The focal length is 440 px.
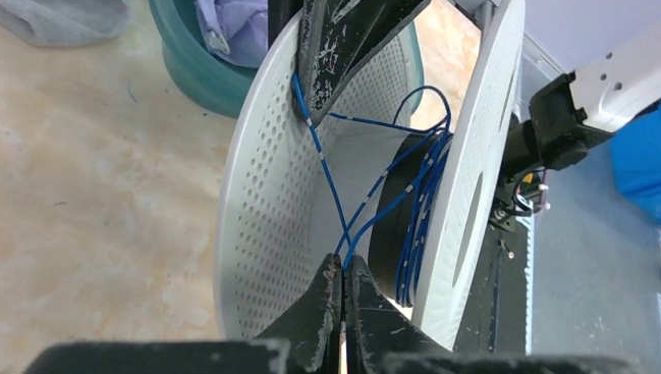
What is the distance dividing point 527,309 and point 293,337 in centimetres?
52.2

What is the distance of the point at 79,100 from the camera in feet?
1.083

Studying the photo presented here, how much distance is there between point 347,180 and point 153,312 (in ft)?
0.644

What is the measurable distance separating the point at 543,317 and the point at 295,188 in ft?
1.598

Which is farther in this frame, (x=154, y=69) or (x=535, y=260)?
(x=535, y=260)

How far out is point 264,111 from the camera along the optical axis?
14.6 cm

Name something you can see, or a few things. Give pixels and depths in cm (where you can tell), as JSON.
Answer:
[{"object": "dark hub", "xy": [386, 243]}, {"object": "grey cloth", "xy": [39, 1], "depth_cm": 32.8}, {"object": "thin blue wire", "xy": [374, 188]}]

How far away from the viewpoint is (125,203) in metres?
0.323

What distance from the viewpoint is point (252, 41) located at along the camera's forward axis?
0.376m

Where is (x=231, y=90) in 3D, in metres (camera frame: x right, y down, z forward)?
(-0.067, -0.065, 0.304)

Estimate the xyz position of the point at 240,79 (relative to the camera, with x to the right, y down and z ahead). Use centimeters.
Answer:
(-6.1, -7.3, 30.7)

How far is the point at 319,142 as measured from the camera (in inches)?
7.03

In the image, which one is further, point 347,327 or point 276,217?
point 276,217

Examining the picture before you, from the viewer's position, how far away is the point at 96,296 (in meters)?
0.292

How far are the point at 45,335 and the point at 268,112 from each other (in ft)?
0.750

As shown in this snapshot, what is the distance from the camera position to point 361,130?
204 millimetres

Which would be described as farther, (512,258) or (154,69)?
(512,258)

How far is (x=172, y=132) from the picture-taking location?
0.361 m
